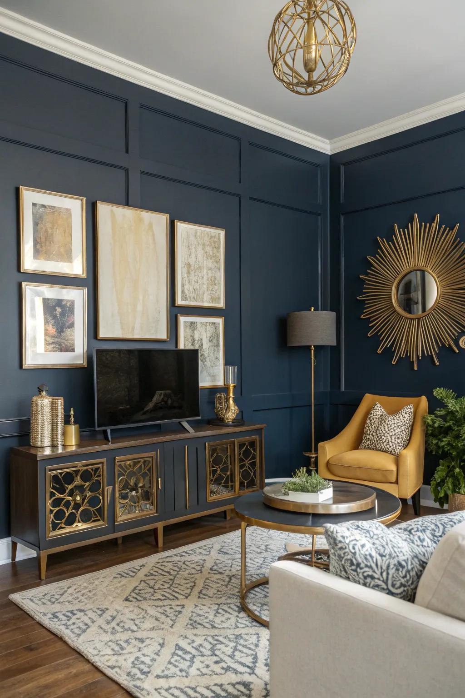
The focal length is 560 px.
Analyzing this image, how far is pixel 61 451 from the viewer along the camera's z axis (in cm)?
311

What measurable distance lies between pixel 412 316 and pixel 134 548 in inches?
116

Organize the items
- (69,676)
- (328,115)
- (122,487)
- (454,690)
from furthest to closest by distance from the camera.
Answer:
(328,115) > (122,487) > (69,676) > (454,690)

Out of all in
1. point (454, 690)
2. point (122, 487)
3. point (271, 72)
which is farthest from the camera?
point (271, 72)

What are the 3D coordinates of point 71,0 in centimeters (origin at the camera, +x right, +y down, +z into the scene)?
(-93, -202, 323)

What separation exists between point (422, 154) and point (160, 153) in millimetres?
2283

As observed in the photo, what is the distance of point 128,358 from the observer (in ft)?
12.1

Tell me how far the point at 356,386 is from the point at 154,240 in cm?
242

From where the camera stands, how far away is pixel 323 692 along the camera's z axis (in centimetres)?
144

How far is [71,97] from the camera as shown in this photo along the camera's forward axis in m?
3.70

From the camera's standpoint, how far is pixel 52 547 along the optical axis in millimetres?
3078

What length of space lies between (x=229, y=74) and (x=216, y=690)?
389 cm

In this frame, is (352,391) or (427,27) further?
(352,391)

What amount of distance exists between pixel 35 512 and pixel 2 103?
2.44m

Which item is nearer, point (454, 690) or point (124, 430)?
point (454, 690)

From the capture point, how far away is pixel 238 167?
4.75 m

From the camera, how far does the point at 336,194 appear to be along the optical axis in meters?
5.49

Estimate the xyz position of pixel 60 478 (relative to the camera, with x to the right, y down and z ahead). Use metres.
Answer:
(-0.97, 0.73, 3.13)

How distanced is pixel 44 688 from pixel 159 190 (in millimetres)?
3252

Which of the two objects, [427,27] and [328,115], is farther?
[328,115]

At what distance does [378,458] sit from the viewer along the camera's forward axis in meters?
4.14

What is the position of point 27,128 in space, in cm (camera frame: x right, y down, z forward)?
(-128, -138, 347)

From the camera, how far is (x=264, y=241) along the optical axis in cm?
500
